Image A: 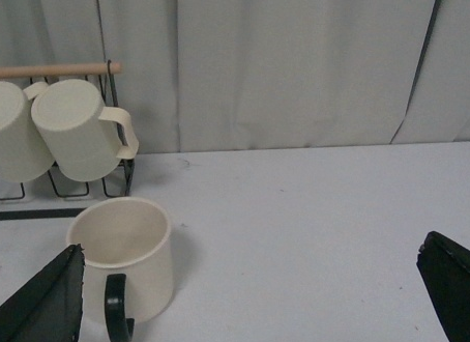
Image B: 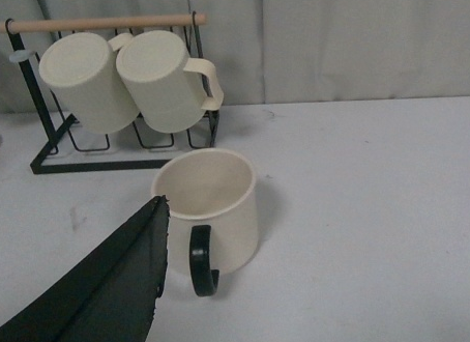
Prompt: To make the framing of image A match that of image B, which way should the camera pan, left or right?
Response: left

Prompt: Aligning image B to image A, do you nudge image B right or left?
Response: left

